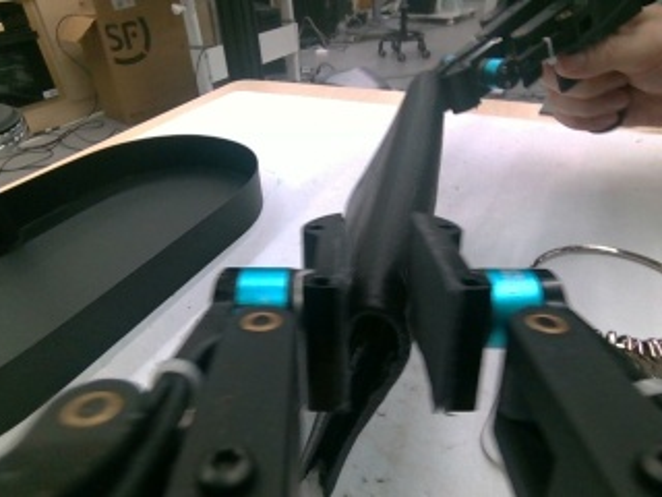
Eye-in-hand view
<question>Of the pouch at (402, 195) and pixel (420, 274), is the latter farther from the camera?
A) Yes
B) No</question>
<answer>B</answer>
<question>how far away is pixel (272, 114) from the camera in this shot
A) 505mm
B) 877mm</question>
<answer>A</answer>
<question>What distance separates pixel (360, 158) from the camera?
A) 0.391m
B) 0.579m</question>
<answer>A</answer>
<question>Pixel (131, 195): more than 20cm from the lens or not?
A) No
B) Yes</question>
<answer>B</answer>
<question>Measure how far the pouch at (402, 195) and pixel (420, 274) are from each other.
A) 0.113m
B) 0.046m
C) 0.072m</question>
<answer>B</answer>
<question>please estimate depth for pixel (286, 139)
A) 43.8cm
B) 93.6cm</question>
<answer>A</answer>
